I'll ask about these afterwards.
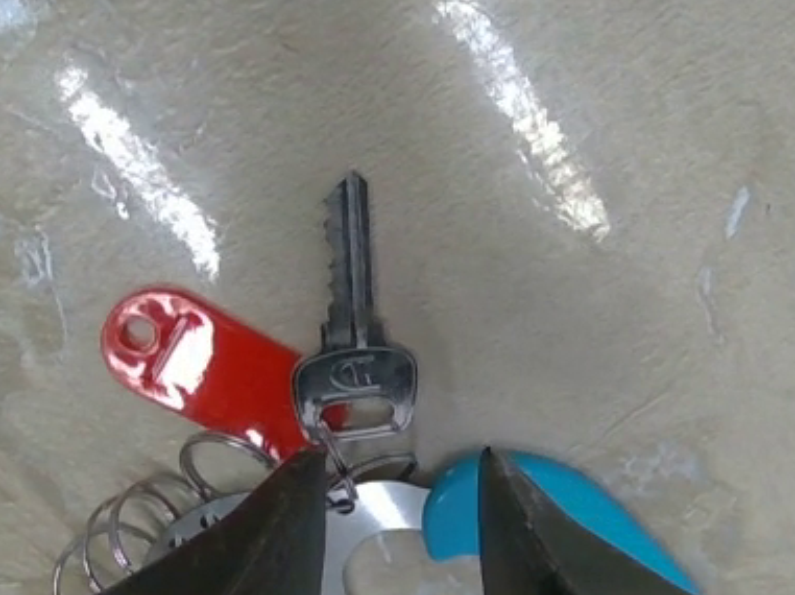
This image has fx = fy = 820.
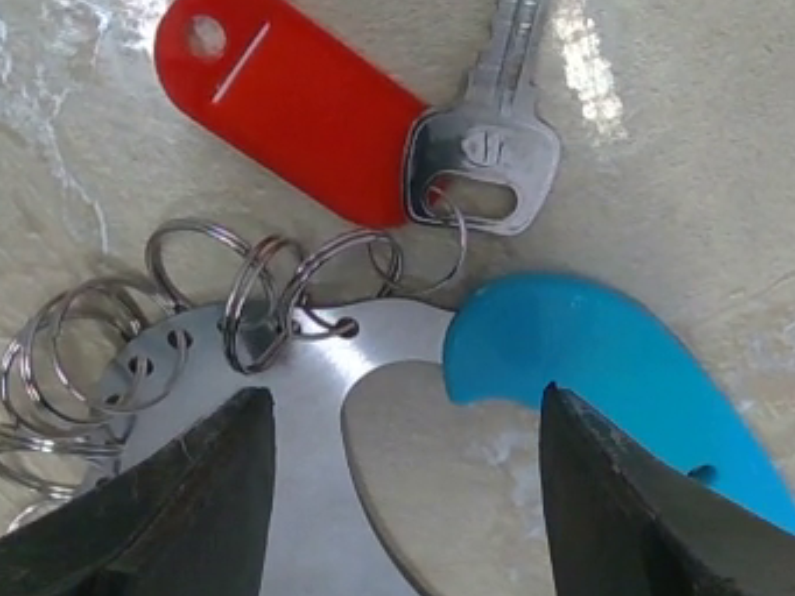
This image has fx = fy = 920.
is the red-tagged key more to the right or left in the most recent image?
Left
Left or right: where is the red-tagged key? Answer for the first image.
Left
